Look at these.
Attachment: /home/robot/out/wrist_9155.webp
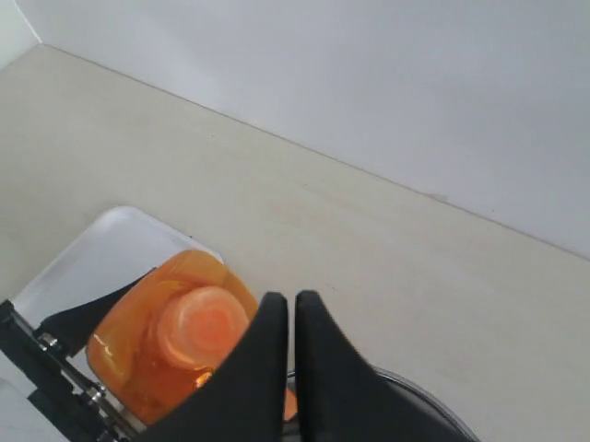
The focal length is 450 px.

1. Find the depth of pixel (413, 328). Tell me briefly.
About 423 mm from the camera.
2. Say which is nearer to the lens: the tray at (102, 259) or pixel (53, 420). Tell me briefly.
Looks like pixel (53, 420).
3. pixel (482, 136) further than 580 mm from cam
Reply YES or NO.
NO
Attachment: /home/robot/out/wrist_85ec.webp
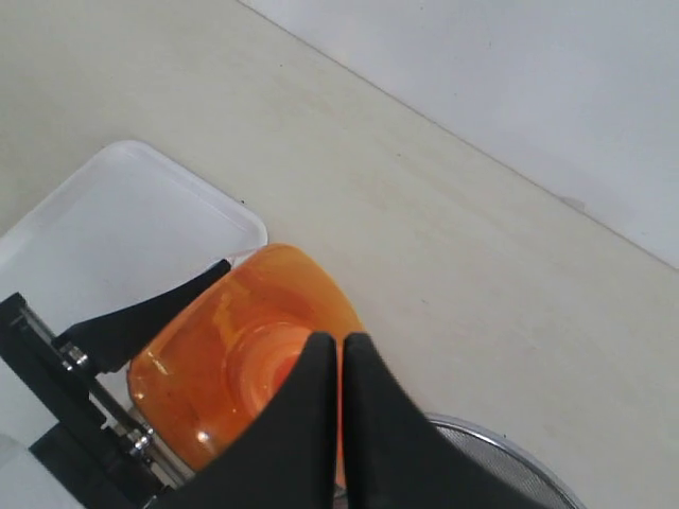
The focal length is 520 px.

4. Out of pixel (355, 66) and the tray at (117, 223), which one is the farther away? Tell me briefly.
Probably pixel (355, 66).
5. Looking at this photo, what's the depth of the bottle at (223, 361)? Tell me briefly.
I'd estimate 233 mm.
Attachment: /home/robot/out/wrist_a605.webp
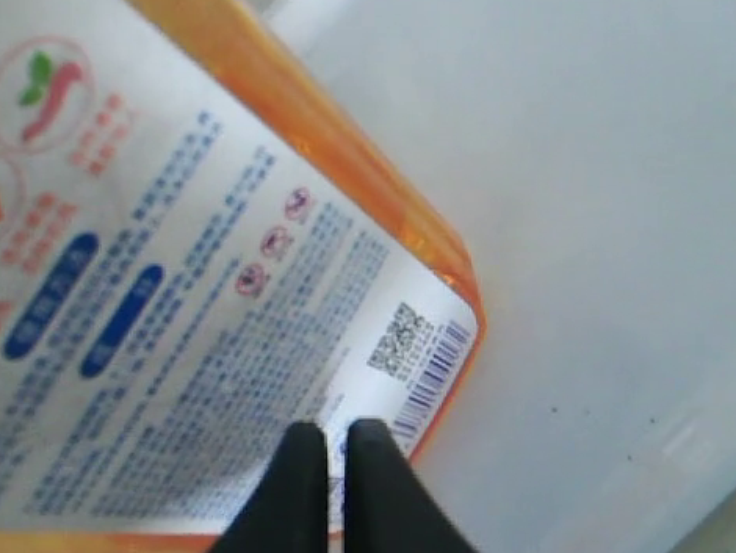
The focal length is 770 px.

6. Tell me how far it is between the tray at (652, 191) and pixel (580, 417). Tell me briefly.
Best guess: 57 mm.
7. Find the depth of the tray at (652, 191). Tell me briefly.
Approximately 190 mm.
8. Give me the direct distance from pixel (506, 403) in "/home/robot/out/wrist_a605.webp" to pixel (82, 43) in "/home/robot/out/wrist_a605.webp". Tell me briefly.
My estimate is 139 mm.
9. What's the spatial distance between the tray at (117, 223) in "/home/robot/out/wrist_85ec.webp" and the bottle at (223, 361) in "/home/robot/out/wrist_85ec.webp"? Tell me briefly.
I'd say 266 mm.
